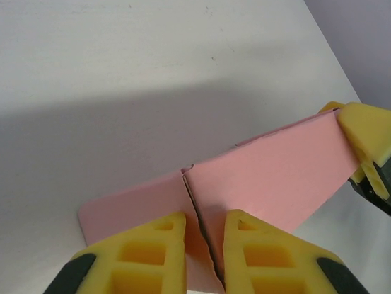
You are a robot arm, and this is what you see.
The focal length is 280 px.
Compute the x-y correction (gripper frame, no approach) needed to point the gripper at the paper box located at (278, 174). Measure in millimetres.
right 28, then up 3
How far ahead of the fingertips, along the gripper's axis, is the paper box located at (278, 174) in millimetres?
25
